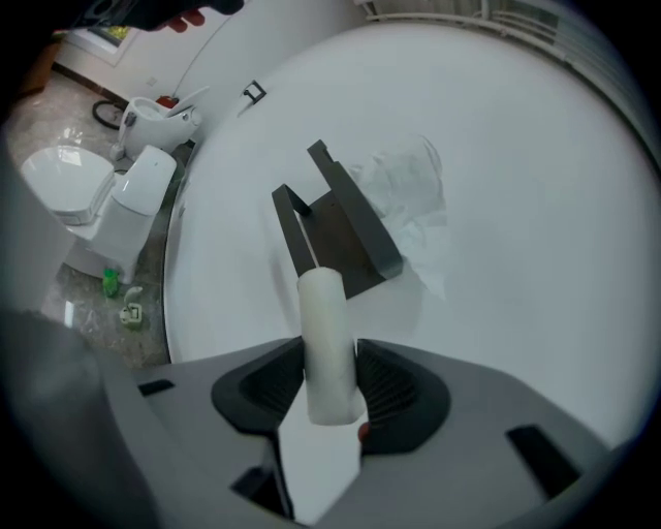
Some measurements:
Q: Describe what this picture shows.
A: A gripper works over a white surface with a dark open-sided holder and a crumpled translucent sheet on it, with bathroom fixtures on the floor at the left.
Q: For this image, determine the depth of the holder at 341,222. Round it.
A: around 22 cm
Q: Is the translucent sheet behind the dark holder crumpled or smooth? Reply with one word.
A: Crumpled
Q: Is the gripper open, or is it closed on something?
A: The gripper is closed around a white cylindrical object.
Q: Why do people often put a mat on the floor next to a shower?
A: It soaks up water and helps keep people from slipping when they step out.
